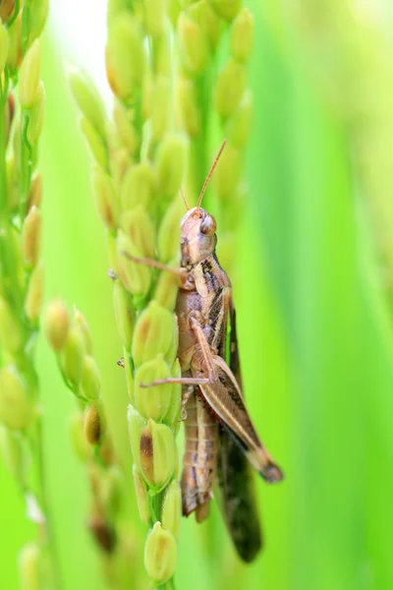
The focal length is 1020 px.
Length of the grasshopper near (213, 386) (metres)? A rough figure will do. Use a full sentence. The longest side of the grasshopper near (213, 386) is approximately 0.05 m.
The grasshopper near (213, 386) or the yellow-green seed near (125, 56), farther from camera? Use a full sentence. Comparing the yellow-green seed near (125, 56) and the grasshopper near (213, 386), the more distant object is the grasshopper.
